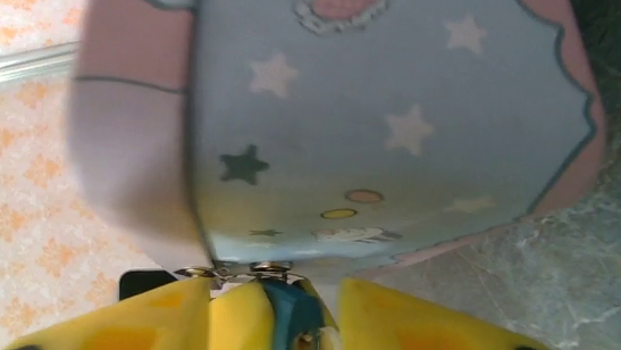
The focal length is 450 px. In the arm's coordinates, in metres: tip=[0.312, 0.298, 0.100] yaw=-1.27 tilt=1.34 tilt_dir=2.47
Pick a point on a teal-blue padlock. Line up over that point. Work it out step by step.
Teal-blue padlock: pixel (299, 311)
Going straight down, the gripper lands at: (614, 196)
Gap right in the picture ~ 0.001 m
Gap up in the picture ~ -0.019 m
Picture right, in the arm's axes = (cos(yaw), sin(yaw)) = (cos(-1.27), sin(-1.27)) = (0.296, -0.955)
Picture up, in the arm's axes = (-sin(yaw), cos(yaw)) = (0.955, 0.296)
Move = gap right * picture right + gap up * picture up = 0.001 * (0.296, -0.955) + (-0.019) * (0.955, 0.296) = (-0.018, -0.007) m
Target = tip + move = (0.312, 0.298) + (-0.018, -0.007) = (0.294, 0.291) m
Distance to move = sqrt((-0.018)**2 + (-0.007)**2) = 0.019 m
Lined up to begin with (within 0.02 m)? 0.019 < 0.02, so yes
